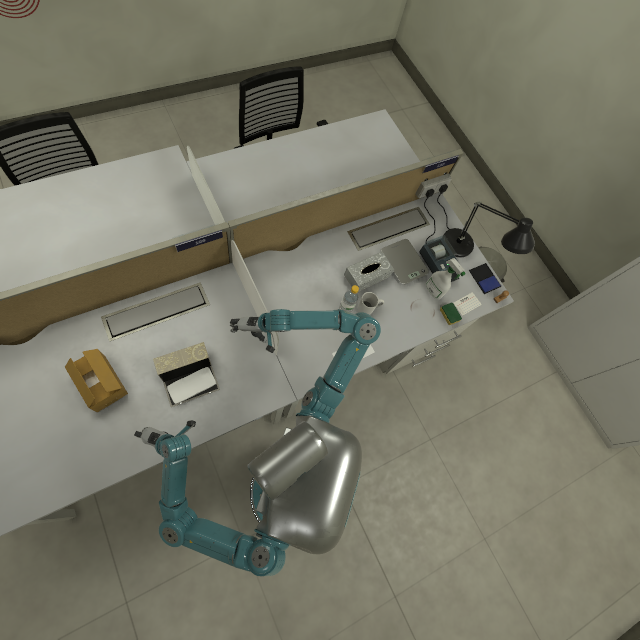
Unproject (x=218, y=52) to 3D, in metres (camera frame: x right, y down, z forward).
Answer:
(-0.747, -1.968, 3.177)

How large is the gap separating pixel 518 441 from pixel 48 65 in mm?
3780

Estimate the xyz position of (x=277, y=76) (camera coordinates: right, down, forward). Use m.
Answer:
(-0.226, -1.293, 2.294)

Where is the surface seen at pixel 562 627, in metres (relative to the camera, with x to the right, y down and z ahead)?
(1.297, 1.645, 2.310)

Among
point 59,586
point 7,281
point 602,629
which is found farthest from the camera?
point 602,629

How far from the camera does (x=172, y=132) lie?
3.194 metres

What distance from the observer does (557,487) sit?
2593mm

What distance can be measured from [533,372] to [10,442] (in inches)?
112.54

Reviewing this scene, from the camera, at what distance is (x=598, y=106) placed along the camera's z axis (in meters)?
2.473

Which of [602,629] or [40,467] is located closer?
[40,467]

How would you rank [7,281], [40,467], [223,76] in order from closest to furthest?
[40,467] → [7,281] → [223,76]

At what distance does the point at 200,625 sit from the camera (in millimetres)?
2093

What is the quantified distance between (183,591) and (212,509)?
1.266ft

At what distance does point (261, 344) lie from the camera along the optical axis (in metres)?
1.888

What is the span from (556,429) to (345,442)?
79.06 inches

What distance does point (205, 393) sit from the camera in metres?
1.772

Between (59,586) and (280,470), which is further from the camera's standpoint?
(59,586)

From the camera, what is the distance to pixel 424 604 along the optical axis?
7.415ft

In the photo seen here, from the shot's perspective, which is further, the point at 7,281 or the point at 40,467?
the point at 7,281

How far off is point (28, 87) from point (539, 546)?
421.4 centimetres

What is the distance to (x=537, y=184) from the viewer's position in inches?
119.35

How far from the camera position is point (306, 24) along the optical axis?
329.9 cm

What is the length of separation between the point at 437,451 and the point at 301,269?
139.2cm
